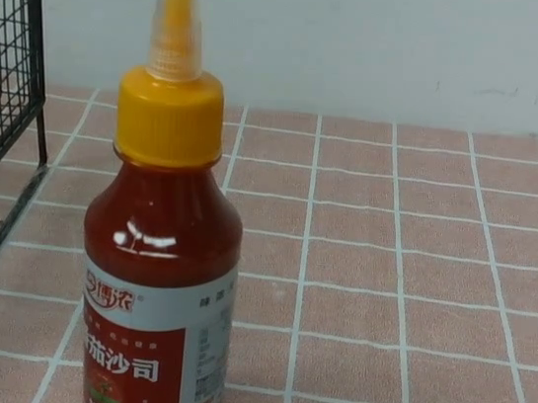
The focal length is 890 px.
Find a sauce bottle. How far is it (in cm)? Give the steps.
Position in the image: (160, 285)
Edges: (84, 231), (242, 233)
Span in the image = √((242 - 84)² + (233 - 231)²) = 158 px
Actual span ≈ 5.0 cm
Depth = focal length × actual span / span in the image = 890 × 5.0 / 158 = 28.2 cm
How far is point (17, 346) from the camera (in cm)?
38.7
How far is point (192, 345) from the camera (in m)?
0.289
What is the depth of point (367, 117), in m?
0.606
